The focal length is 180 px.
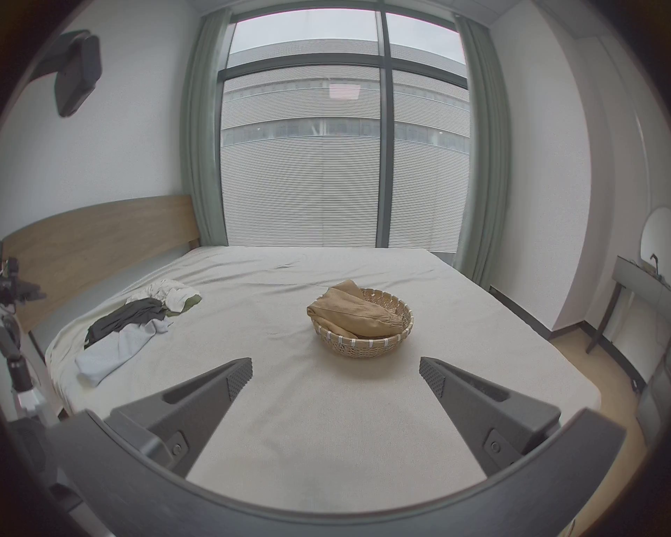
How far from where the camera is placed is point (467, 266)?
1348 millimetres

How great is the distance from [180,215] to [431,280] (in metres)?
1.788

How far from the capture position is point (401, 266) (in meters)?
0.995

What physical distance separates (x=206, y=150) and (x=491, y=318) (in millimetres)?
2006

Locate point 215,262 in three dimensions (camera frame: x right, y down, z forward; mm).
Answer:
(-749, -38, 1014)

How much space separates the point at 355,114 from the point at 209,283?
60.97 inches

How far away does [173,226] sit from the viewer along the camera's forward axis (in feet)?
3.476

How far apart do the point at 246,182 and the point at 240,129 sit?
48.0 cm

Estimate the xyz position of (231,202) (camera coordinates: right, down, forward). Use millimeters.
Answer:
(-904, -579, 1393)

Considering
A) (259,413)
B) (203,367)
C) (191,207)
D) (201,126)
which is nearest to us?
(259,413)

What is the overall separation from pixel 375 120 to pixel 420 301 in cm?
142.1

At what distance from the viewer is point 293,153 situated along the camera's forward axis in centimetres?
127.5

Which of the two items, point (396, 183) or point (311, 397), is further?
point (396, 183)

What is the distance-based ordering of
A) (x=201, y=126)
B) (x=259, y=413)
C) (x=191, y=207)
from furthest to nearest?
(x=191, y=207), (x=201, y=126), (x=259, y=413)

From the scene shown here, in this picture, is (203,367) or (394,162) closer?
(203,367)

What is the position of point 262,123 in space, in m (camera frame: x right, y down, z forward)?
(-0.594, -1.189, 1.171)

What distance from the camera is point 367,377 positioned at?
0.354 m

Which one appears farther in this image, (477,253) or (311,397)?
(477,253)

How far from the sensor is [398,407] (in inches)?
11.12

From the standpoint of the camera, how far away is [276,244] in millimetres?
1519

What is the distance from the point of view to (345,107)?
1.134 meters

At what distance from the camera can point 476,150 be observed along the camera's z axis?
1031mm

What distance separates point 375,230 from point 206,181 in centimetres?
145.9
